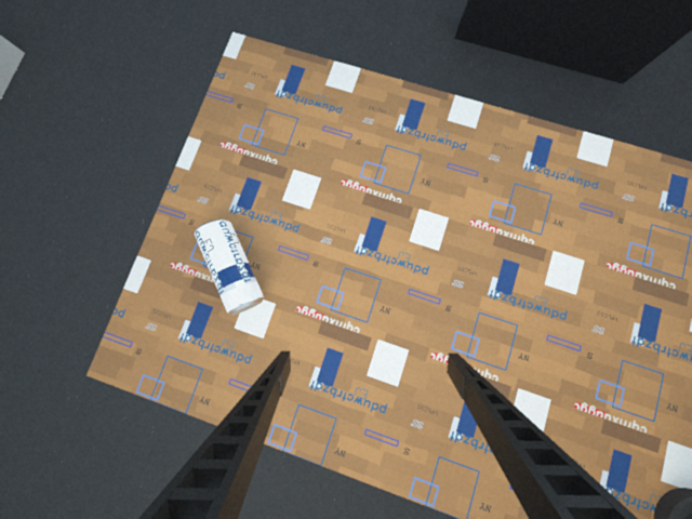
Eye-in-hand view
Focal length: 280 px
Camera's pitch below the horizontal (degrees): 83 deg
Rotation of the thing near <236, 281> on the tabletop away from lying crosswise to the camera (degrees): 64 deg
